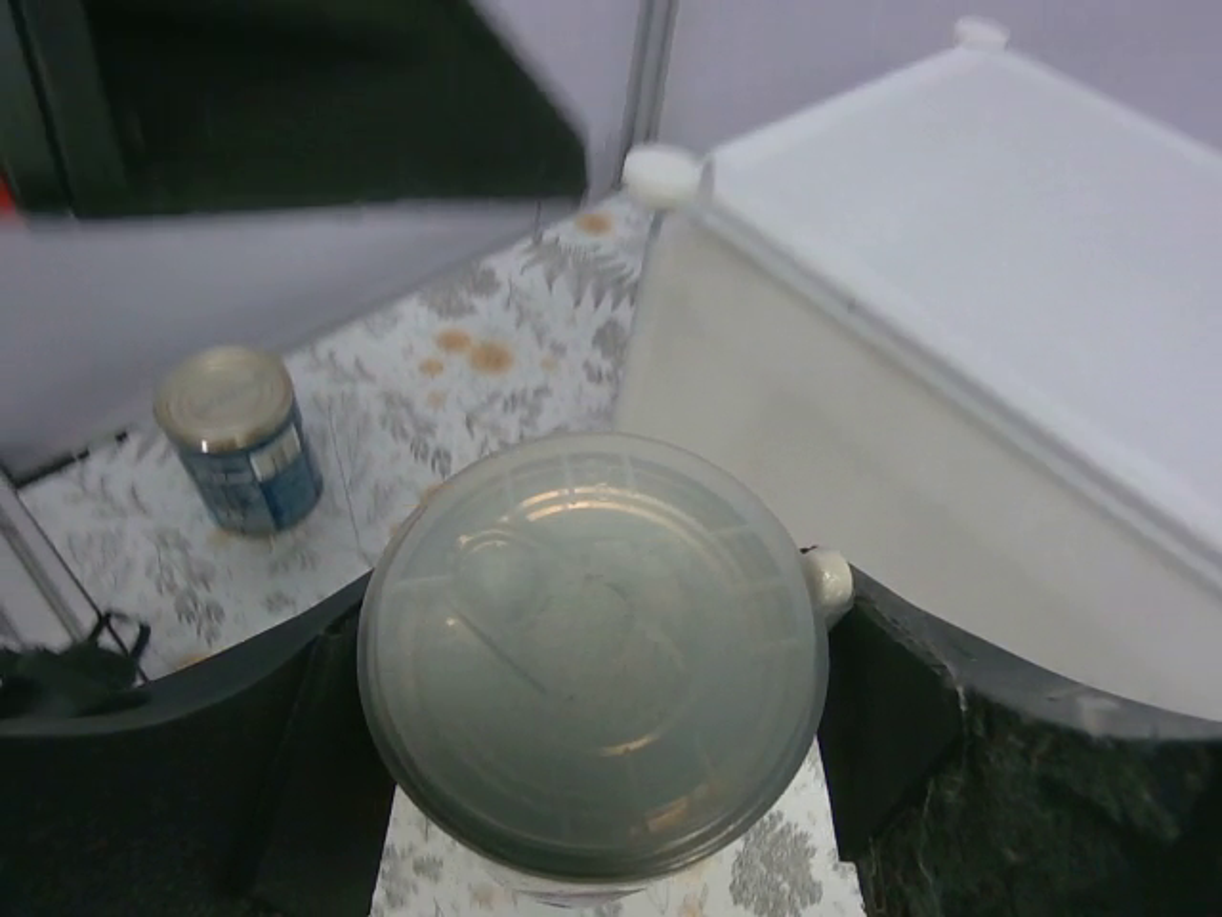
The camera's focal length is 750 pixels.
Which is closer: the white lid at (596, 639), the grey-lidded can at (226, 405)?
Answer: the white lid
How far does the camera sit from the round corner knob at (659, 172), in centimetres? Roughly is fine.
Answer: 33 cm
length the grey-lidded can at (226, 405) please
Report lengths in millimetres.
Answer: 134 mm
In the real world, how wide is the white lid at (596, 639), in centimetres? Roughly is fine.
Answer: 6 cm
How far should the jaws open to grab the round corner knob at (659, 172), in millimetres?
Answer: 34 mm
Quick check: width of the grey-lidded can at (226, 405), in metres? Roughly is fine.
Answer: 0.08 m
